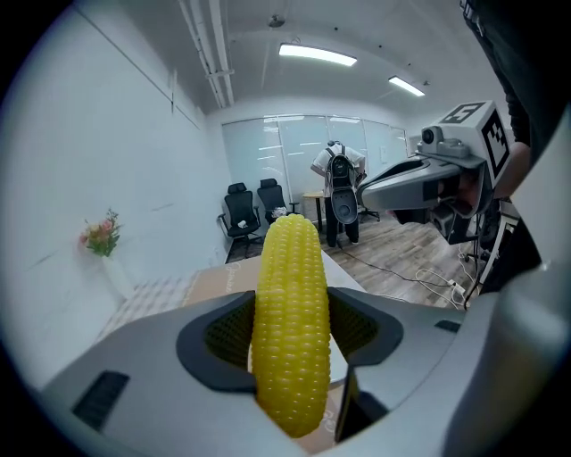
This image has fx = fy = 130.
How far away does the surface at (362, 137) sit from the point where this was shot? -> The camera depth at the surface at (362, 137) is 2.67 metres.
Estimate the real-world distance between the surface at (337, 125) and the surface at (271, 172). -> Taking depth into account, the surface at (337, 125) and the surface at (271, 172) are 1.85 metres apart.
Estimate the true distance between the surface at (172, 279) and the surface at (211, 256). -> distance from the surface at (172, 279) to the surface at (211, 256) is roughly 1.09 metres
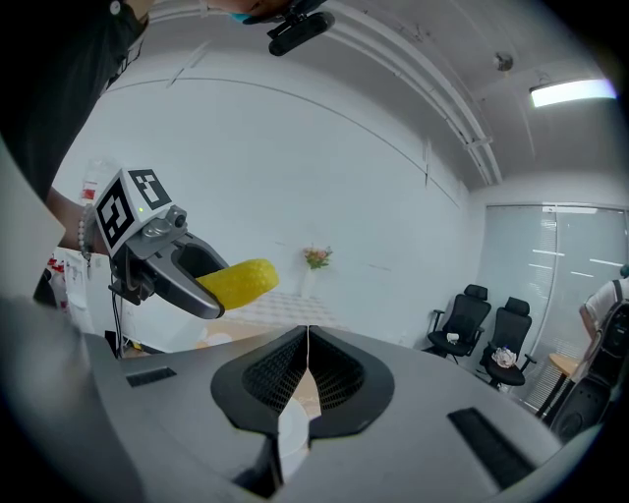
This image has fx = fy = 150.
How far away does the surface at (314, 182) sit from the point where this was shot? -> The camera depth at the surface at (314, 182) is 0.91 metres.
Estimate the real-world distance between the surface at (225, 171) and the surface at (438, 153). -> Taking depth into account, the surface at (225, 171) and the surface at (438, 153) are 2.23 metres apart.
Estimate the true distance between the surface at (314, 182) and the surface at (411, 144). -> distance from the surface at (314, 182) to the surface at (411, 144) is roughly 1.16 metres
